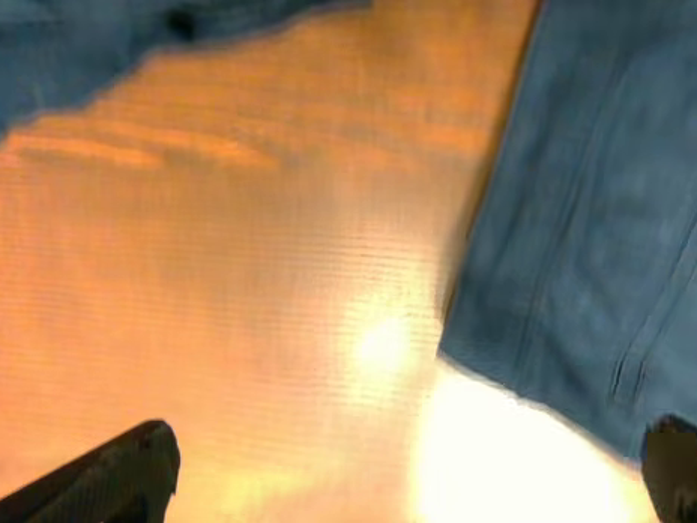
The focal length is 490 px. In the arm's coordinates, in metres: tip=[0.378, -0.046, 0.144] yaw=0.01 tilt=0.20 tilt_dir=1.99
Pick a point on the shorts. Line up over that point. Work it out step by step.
Shorts: at (676, 226)
Going straight down, the gripper lands at: (434, 255)
Gap right in the picture ≈ 0.113 m
Gap up in the picture ≈ 0.019 m
Picture right, in the arm's axes = (cos(yaw), sin(yaw)) = (cos(0.01), sin(0.01)) = (1.000, 0.010)
Picture up, in the arm's axes = (-sin(yaw), cos(yaw)) = (-0.010, 1.000)
Move = gap right * picture right + gap up * picture up = 0.113 * (1.000, 0.010) + 0.019 * (-0.010, 1.000) = (0.113, 0.020) m
Target = tip + move = (0.378, -0.046) + (0.113, 0.020) = (0.491, -0.026) m
Length of the move = sqrt(0.113^2 + 0.020^2) = 0.115 m
Lined up to begin with (within 0.02 m)? 0.115 >= 0.02, so no
